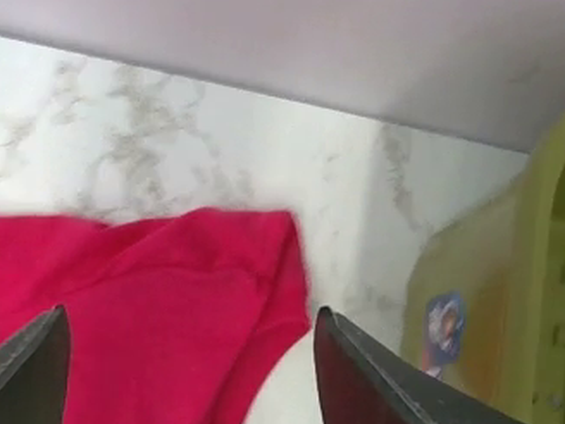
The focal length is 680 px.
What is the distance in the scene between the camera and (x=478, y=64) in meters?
0.359

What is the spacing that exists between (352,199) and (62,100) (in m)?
0.185

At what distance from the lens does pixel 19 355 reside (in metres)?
0.110

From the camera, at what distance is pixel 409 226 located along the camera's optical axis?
418 mm

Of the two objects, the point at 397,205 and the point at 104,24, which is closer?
the point at 104,24

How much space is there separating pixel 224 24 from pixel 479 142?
0.183 m

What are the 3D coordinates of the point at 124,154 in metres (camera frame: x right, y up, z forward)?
(-0.094, 0.034, 0.395)

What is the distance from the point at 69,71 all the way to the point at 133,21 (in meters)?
0.061

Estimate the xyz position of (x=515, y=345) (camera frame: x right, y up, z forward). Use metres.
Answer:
(0.077, -0.045, 0.233)

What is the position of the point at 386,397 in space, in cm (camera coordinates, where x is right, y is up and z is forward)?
(1.5, -2.7, 9.8)

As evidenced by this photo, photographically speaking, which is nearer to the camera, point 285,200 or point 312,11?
point 312,11

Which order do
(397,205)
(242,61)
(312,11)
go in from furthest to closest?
(397,205) → (242,61) → (312,11)

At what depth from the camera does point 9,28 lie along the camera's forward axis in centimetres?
39.6

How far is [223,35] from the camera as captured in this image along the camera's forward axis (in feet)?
1.212

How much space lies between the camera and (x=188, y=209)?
1.297 ft

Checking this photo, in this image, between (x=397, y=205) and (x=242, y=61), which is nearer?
(x=242, y=61)

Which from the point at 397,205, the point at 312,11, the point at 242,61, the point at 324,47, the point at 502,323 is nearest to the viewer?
the point at 502,323

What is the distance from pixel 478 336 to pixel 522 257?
0.149 feet

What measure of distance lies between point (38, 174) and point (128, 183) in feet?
0.173

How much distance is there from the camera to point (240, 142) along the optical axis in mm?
411

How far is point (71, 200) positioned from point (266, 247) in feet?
0.381

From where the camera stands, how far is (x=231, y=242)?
0.379 m

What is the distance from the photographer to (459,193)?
430mm
